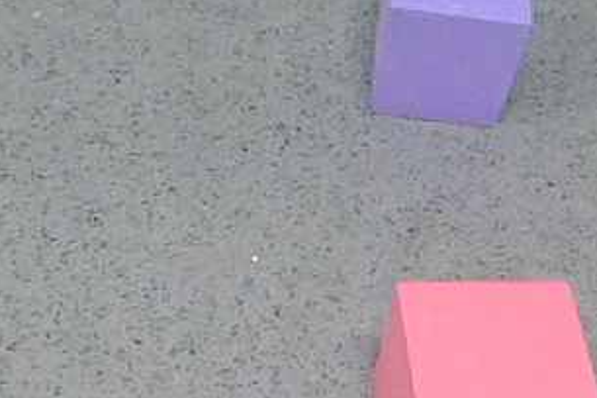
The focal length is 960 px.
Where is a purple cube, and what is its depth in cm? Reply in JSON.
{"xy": [457, 10], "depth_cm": 40.3}
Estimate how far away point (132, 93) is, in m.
0.441
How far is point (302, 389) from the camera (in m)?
0.363
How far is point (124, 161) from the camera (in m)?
0.418
